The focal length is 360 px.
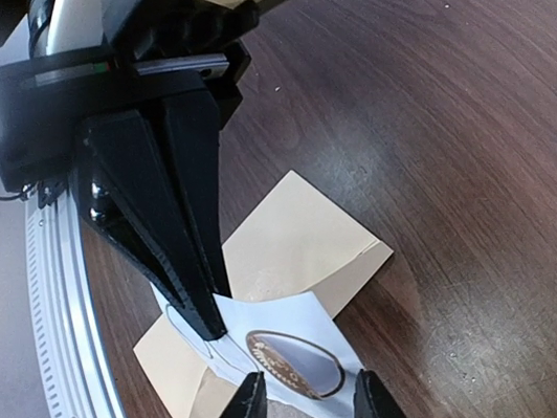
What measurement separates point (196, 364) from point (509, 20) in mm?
425

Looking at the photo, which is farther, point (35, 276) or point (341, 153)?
point (35, 276)

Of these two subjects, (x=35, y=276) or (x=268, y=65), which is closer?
(x=268, y=65)

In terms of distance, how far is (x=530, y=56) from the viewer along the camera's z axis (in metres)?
0.241

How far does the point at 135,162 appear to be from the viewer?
3.73 inches

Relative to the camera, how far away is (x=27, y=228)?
0.452 m

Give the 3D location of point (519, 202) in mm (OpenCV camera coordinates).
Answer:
(169, -3, 209)

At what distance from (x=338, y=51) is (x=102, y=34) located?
0.918 ft

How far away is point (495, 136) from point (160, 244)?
0.249 m

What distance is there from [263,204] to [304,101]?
0.106 metres

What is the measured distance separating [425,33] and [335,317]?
0.273m

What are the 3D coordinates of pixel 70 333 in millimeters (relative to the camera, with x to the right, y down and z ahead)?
(-235, 140, 337)

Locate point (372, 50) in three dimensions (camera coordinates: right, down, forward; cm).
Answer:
(8.9, -15.3, 31.1)

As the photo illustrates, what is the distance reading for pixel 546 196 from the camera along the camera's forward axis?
20.2 centimetres

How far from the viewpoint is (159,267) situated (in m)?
0.123

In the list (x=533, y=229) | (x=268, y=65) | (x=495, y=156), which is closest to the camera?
(x=533, y=229)

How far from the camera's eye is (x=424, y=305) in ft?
0.704

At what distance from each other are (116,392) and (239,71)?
1.015ft

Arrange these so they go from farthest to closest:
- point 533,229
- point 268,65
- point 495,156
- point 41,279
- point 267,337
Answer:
point 41,279 > point 268,65 > point 495,156 > point 533,229 > point 267,337

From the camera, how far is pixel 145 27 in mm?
64

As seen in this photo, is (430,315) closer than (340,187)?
Yes

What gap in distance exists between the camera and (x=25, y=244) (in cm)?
44.1

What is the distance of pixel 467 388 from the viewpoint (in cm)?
18.3
